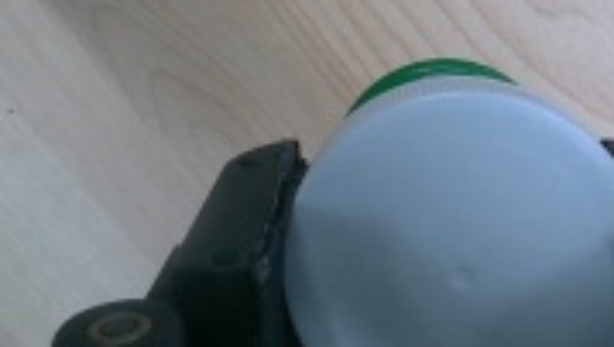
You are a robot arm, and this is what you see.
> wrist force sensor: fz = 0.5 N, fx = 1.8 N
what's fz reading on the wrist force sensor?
0.5 N
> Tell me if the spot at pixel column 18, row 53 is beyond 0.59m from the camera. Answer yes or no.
No.
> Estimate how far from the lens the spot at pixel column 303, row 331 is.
About 0.084m.
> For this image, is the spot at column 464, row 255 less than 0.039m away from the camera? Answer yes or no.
No.
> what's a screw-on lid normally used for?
It's used to seal a container and keep its contents in.
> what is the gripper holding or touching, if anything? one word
Lid
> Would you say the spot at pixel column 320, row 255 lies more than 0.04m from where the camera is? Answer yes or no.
Yes.
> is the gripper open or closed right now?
It's open at least partway, with a round object between the jaws.
